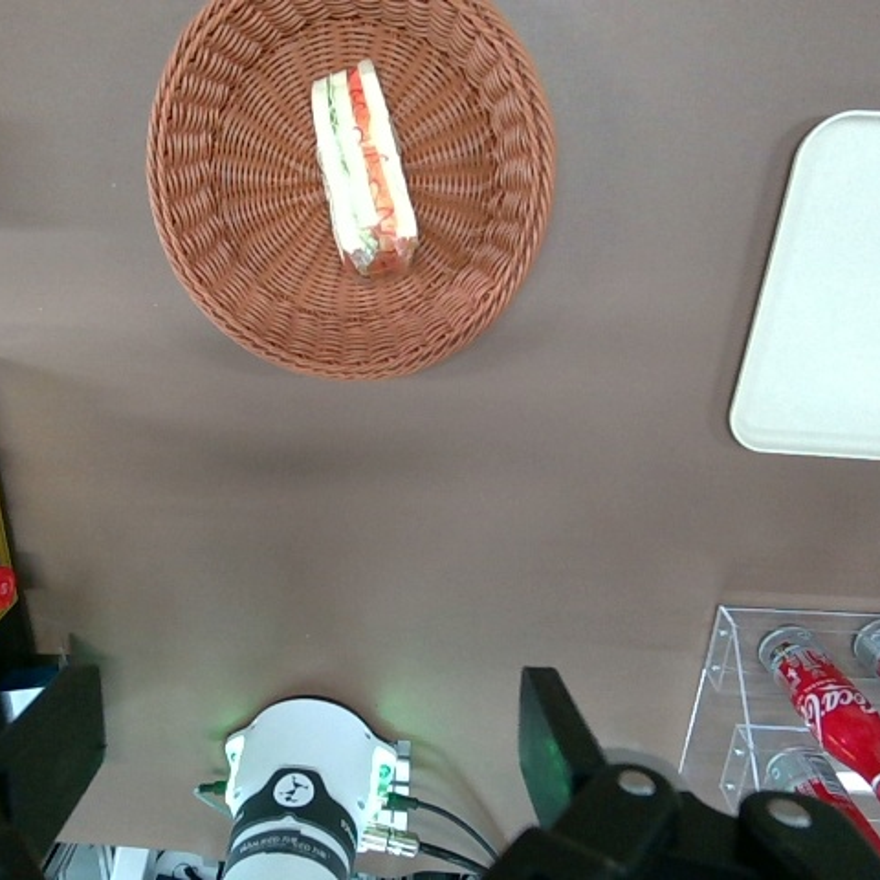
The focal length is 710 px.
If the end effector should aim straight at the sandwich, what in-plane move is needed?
0.9 centimetres to the right / 18.4 centimetres up

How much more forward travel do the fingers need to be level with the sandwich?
approx. 34.0 centimetres

